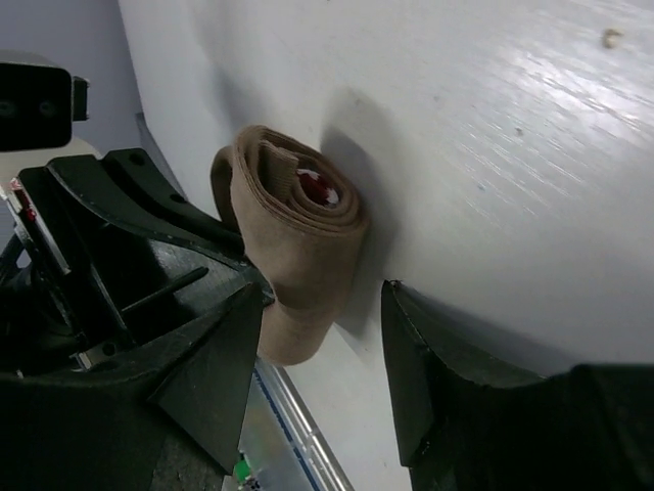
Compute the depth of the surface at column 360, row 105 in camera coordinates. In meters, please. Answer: About 0.131 m from the camera.
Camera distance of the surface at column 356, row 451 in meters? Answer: Approximately 0.238 m.
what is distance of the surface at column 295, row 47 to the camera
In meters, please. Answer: It's roughly 0.153 m from the lens.
